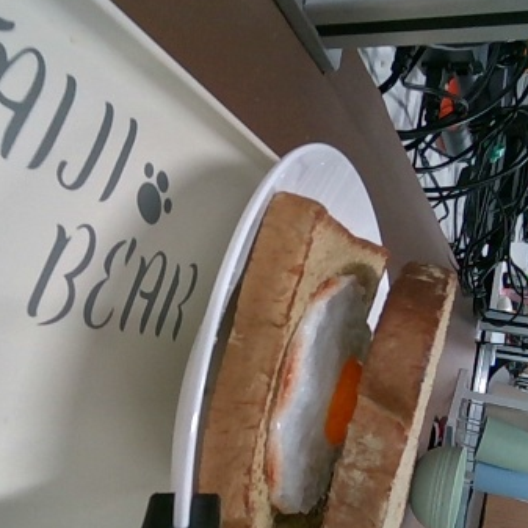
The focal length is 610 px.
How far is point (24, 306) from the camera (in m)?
0.159
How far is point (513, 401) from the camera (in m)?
1.049
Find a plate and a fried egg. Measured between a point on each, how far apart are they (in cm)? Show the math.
Plate: at (315, 171), depth: about 21.8 cm
Fried egg: at (329, 339), depth: about 20.5 cm
Difference in the image plane: about 5.9 cm
Depth difference = 21.8 - 20.5 = 1.3 cm
Total distance = sqrt(difference in the image plane^2 + depth difference^2) = sqrt(5.9^2 + 1.3^2) = 6.0 cm
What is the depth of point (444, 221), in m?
0.769
